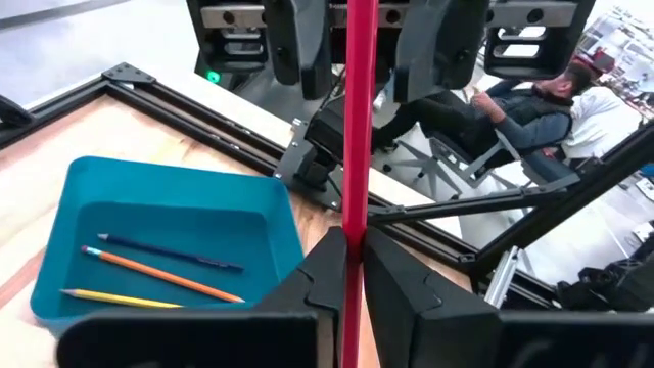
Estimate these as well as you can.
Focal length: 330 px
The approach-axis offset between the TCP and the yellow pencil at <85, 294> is 17.8 centimetres.
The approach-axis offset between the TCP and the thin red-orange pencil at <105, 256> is 22.0 centimetres.
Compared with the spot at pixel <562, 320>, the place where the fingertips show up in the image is higher.
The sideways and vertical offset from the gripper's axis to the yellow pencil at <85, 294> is 25.9 centimetres left and 16.1 centimetres down.
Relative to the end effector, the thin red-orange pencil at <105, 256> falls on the left.
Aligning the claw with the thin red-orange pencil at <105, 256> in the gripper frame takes 26.0 centimetres left and 14.2 centimetres down.
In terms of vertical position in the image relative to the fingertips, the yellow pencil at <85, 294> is further down.
